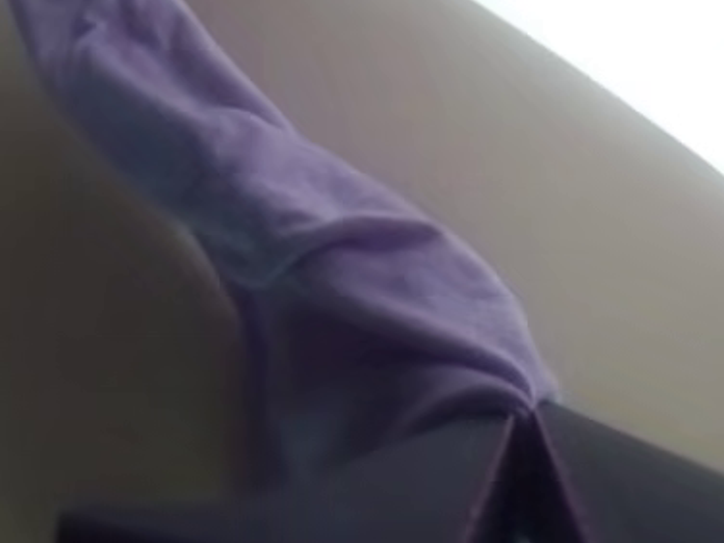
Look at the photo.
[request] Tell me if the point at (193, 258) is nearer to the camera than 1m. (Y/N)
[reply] Y
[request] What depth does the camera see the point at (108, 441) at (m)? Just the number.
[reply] 0.391
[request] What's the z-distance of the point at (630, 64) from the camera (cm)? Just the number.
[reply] 71.0
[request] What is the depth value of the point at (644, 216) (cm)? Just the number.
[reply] 49.5
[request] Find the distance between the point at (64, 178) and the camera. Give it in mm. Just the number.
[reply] 510
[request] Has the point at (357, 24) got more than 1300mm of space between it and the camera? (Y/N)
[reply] N
